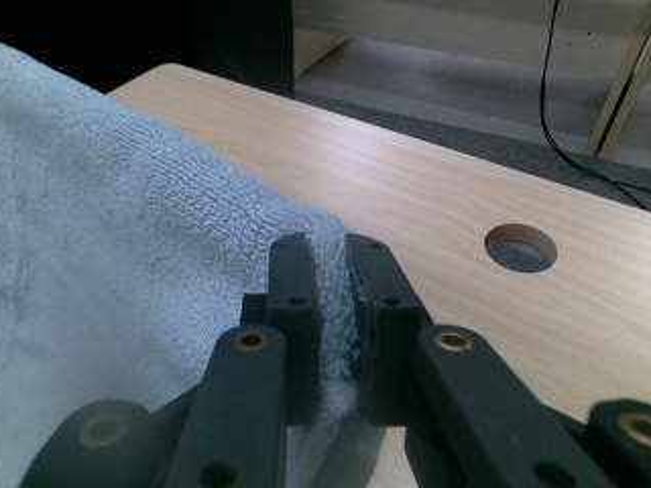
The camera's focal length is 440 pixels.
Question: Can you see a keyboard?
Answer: no

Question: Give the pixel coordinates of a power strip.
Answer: No power strip in view, so I can't say.

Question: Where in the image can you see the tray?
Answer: I'd need a view that shows the tray, and this one doesn't.

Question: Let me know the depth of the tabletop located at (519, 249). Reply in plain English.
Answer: About 34.7 cm.

